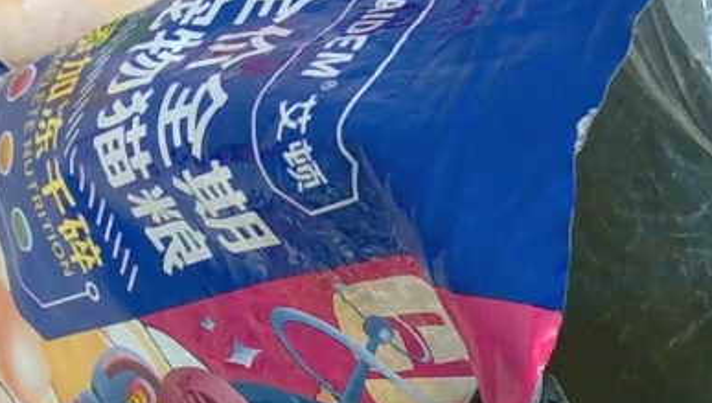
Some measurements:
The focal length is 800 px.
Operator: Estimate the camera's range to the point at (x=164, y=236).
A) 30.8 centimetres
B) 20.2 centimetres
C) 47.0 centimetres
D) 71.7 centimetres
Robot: B)
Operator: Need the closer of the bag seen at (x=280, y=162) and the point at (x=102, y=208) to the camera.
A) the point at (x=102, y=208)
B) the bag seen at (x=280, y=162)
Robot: B)
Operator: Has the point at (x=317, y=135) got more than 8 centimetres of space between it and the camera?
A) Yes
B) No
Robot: A)
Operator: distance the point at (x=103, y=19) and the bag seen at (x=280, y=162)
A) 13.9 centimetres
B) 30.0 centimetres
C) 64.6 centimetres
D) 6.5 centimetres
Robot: B)
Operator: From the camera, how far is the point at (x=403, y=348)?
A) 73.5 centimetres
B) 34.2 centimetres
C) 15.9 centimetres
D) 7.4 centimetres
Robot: C)
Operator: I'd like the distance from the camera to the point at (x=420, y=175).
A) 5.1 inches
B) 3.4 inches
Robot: A)
